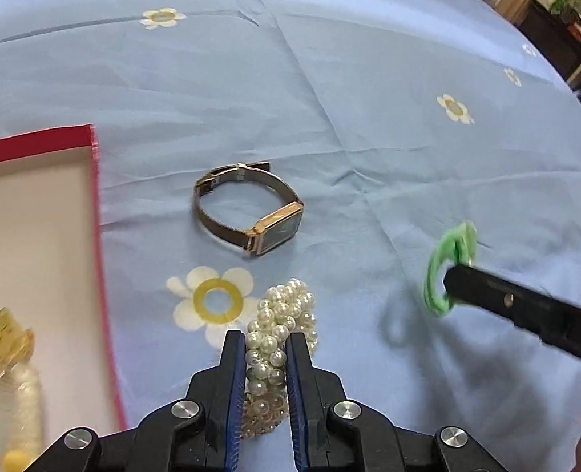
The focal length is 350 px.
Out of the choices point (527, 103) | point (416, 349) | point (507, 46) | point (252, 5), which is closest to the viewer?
point (416, 349)

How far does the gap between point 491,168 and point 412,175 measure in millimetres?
121

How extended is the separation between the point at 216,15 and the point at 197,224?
10.23 inches

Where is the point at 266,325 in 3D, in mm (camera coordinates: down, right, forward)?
(33, -9, 128)

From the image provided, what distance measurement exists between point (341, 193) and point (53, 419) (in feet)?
0.704

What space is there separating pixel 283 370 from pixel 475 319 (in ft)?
0.527

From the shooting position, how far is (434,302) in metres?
0.176

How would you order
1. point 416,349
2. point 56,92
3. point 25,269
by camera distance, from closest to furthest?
1. point 25,269
2. point 416,349
3. point 56,92

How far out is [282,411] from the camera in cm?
12.3

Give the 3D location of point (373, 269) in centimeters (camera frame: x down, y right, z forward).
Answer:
(2.0, 5.1, 21.0)

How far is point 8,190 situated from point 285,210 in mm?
174

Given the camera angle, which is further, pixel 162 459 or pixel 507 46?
pixel 507 46

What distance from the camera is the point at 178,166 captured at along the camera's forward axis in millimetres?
210

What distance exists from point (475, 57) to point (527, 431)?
21.58 inches

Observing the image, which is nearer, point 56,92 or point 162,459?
point 162,459

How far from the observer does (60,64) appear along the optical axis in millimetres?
229

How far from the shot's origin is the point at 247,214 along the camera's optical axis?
20.7 centimetres

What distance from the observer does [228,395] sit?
8.2 centimetres

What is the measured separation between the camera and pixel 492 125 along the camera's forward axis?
0.364 m

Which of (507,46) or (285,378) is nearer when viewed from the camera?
(285,378)

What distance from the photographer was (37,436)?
95 mm

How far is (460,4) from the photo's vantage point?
0.678 metres

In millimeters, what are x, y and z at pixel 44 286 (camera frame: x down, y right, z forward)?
(25, -126, 148)
